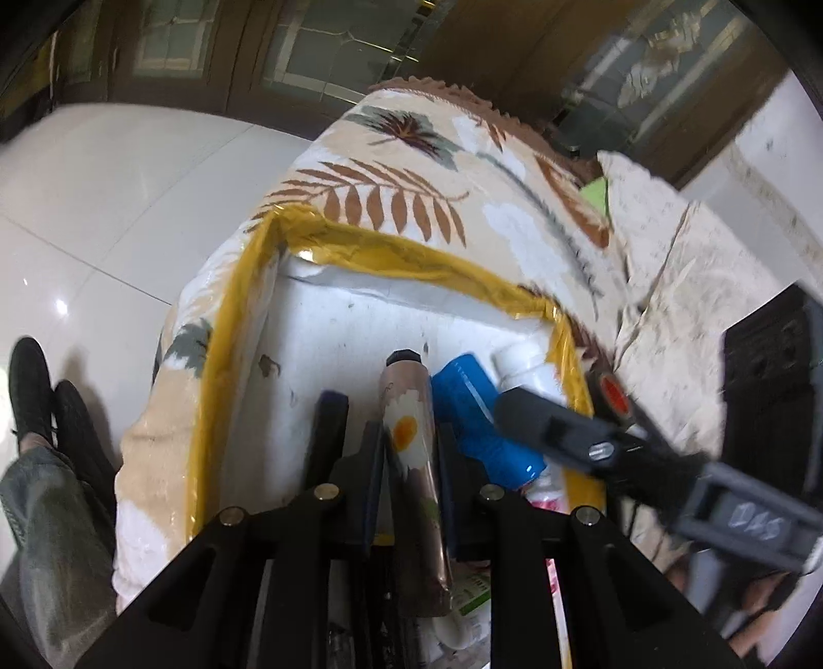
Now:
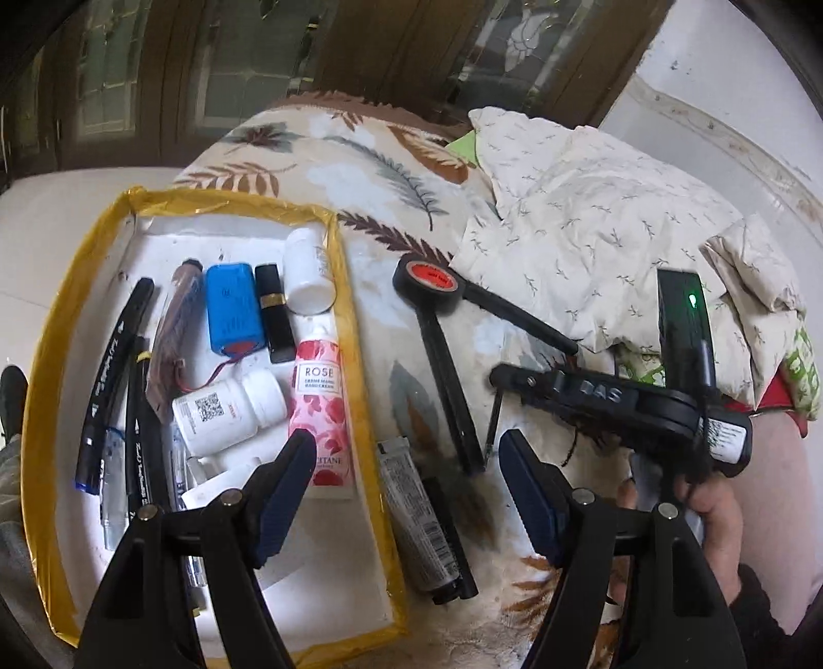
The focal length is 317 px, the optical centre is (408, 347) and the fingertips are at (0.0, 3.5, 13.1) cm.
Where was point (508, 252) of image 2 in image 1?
[656, 364]
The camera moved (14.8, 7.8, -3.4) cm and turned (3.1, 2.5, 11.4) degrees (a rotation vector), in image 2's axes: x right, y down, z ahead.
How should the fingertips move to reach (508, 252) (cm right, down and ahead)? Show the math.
In image 1: (656, 364)
Lens distortion: too large to triangulate
Depth ≈ 30.8 cm
Right of the camera ≈ 10.4 cm
Down from the camera ≈ -9.9 cm
Offset = (right, down, depth) - fingertips = (10.4, -9.9, 30.8) - (0.0, 3.5, 13.1) = (10.4, -13.4, 17.7) cm
Between the fingers? no
